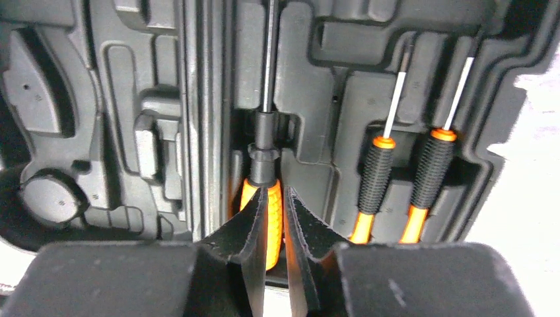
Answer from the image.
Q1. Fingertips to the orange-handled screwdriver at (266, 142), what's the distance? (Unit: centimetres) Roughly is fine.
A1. roughly 3 cm

